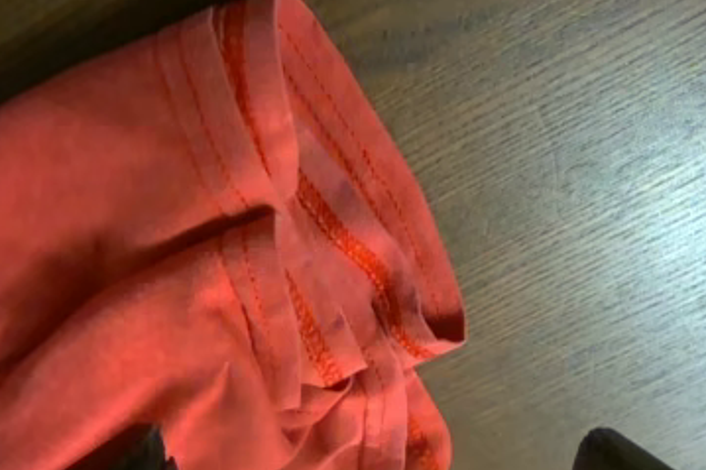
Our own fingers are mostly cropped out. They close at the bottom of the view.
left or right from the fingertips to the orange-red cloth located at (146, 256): left
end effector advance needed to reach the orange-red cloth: 7.3 cm
